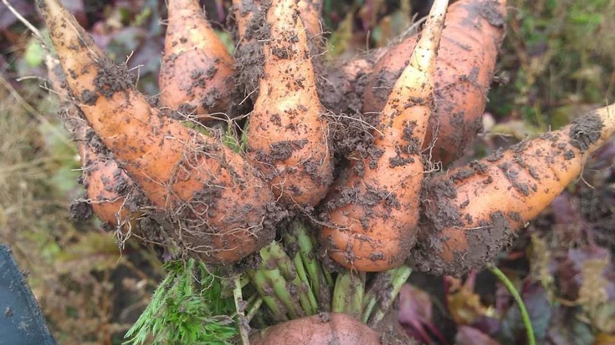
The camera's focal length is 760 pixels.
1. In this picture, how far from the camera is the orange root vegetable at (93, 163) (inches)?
17.3 in
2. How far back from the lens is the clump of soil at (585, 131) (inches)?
15.9 in
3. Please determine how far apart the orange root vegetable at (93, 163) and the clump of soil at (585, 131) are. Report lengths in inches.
10.8 in
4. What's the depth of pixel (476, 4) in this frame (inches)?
18.2 in
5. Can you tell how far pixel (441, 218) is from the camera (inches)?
16.0 in
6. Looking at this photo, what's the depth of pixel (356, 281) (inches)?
16.4 in
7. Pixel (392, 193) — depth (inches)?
15.3 in
